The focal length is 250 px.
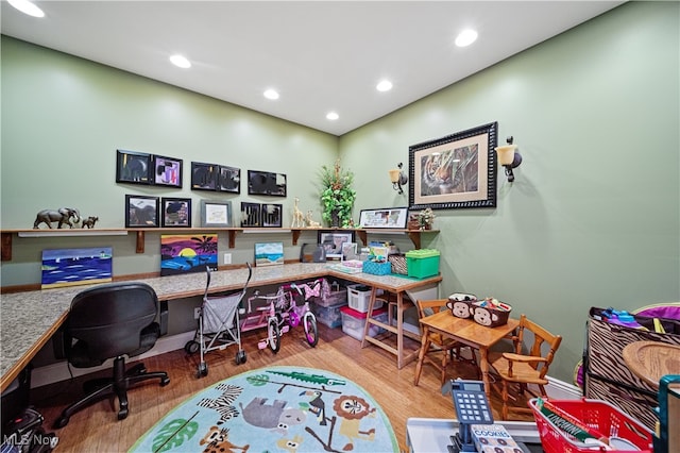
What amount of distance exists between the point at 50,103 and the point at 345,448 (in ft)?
11.5

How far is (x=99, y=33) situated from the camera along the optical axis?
191 centimetres

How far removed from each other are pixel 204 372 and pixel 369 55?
10.4ft

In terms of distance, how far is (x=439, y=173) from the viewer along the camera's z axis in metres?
2.72

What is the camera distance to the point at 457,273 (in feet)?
8.50

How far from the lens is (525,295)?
2121 millimetres

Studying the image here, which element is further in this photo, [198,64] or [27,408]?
[198,64]

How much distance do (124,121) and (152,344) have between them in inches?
81.9

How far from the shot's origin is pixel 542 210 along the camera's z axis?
6.61ft

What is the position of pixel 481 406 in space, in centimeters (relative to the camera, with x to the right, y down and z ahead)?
(50, 63, 86)

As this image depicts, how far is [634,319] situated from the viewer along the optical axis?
1483 mm

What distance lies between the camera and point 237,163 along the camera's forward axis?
3.06 metres

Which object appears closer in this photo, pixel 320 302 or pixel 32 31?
pixel 32 31

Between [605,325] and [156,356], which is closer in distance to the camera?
[605,325]

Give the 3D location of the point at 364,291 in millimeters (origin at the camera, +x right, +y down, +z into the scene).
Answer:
(300, 785, 2949)

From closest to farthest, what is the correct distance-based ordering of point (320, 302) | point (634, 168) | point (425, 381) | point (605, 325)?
point (605, 325) < point (634, 168) < point (425, 381) < point (320, 302)

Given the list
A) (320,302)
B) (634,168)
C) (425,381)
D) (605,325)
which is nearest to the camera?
(605,325)

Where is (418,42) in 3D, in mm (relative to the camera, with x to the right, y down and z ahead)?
(637, -1503, 2002)

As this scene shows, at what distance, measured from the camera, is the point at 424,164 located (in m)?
2.85

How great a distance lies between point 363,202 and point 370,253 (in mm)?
885

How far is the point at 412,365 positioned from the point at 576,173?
6.98 feet

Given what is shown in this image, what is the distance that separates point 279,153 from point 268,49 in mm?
1449

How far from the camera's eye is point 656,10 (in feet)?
5.17
